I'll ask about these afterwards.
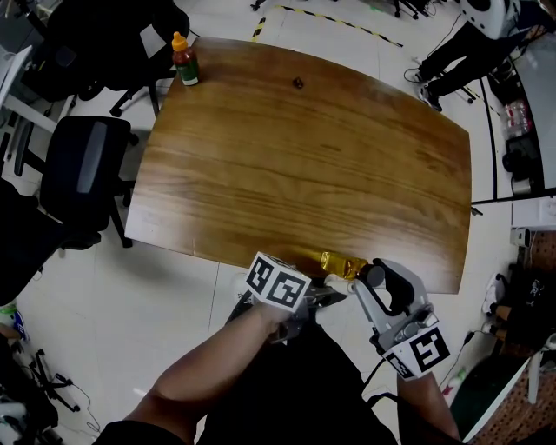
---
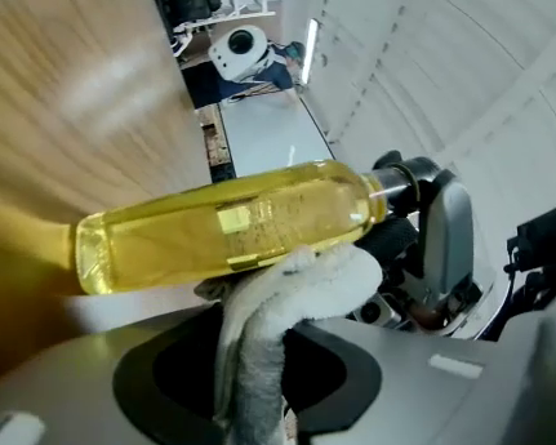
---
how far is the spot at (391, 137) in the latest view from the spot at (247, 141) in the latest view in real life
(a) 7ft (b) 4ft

a

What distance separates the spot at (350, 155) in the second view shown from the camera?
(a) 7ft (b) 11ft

b

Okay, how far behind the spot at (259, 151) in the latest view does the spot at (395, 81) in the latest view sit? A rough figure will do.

1ft

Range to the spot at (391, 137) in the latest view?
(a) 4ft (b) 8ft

b

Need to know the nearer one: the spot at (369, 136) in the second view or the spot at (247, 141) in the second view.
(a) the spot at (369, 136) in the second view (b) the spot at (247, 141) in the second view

b

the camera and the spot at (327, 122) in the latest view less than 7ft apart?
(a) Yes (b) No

b

